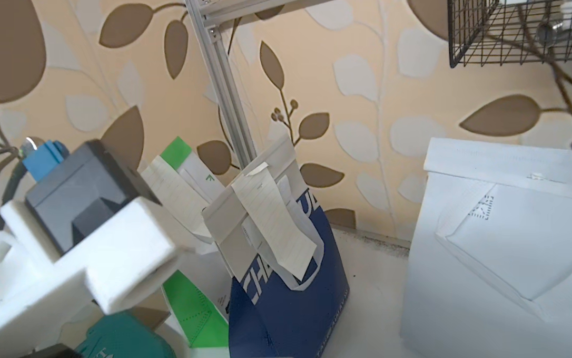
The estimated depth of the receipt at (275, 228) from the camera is 16.2in.
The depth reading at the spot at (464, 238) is 15.7in.
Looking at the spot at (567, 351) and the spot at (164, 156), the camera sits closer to the spot at (567, 351).
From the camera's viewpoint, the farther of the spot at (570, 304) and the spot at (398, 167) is the spot at (398, 167).
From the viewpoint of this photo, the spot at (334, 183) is 27.4in away.
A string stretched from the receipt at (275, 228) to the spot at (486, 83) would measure 12.2in.
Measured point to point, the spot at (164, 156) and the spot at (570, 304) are 19.9in apart.
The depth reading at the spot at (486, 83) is 18.9in.
